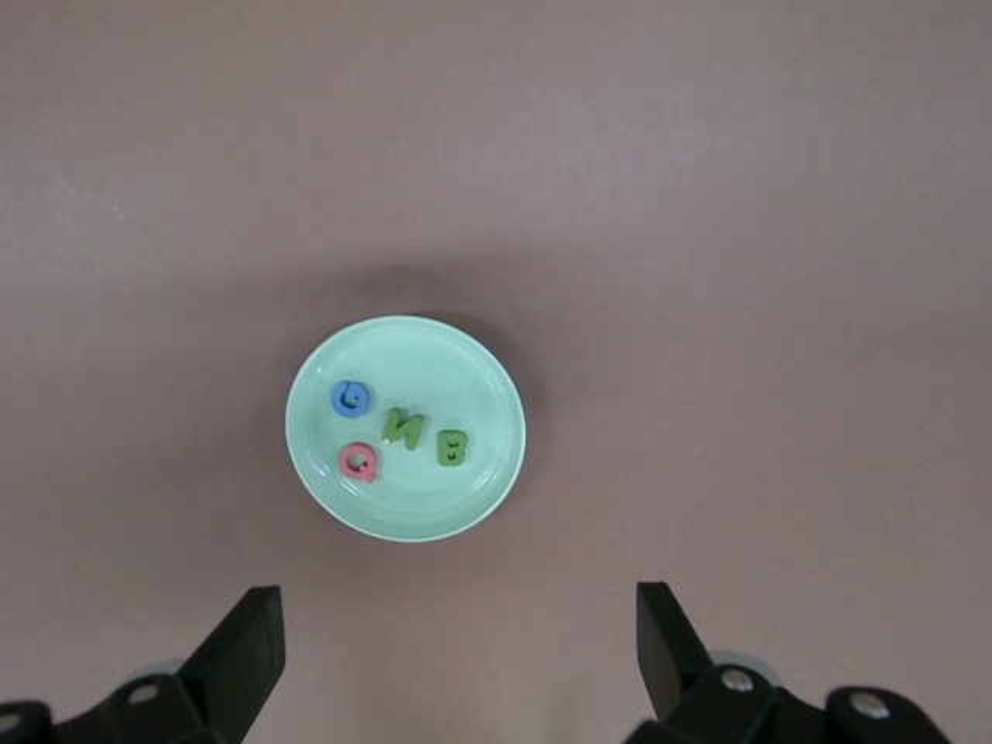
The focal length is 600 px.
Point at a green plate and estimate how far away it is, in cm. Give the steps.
Location: (442, 479)
Edges: (285, 429), (524, 429)
Size in the image = 524 - 285 = 239 px
Physical size: about 19.8 cm
Distance = focal length * physical size / size in the image = 600 * 19.8 / 239 = 49.7 cm
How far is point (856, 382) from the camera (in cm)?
50.1
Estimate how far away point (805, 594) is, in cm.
55.6
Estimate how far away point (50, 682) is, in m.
0.60
